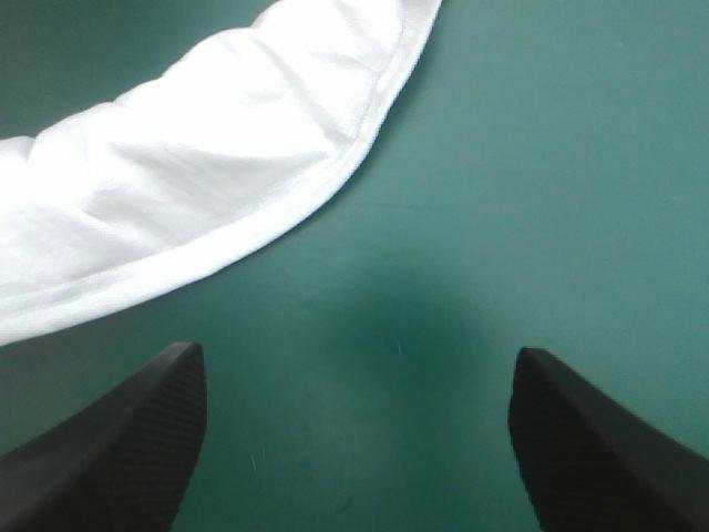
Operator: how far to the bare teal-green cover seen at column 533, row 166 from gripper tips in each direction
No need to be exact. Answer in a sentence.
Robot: The three-part move needed to put the fingertips on the bare teal-green cover seen at column 533, row 166 is 8 centimetres to the right, 2 centimetres up and 14 centimetres forward.
